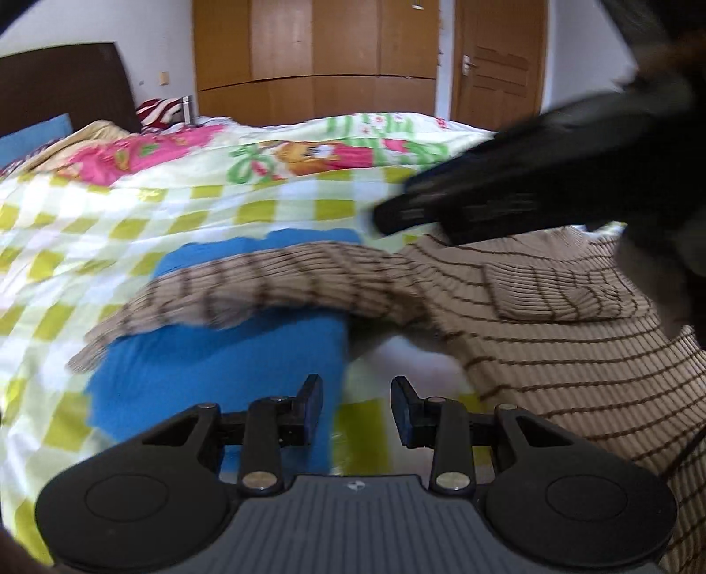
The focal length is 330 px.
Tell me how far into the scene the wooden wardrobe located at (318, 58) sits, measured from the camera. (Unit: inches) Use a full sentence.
The range from the camera to the wooden wardrobe located at (318, 58) is 66.2 in.

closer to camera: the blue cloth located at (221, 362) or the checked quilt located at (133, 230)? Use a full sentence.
Of the blue cloth located at (221, 362) and the checked quilt located at (133, 230), nearest the camera position is the blue cloth.

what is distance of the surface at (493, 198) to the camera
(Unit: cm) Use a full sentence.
Relative to the camera, the surface at (493, 198) sits at a depth of 10.2 cm.

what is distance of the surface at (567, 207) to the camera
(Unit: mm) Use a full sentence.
Seen from the camera, the surface at (567, 207) lies at a depth of 83 mm.

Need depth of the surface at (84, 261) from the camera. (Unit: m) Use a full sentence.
The depth of the surface at (84, 261) is 0.348 m.

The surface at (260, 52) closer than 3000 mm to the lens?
yes

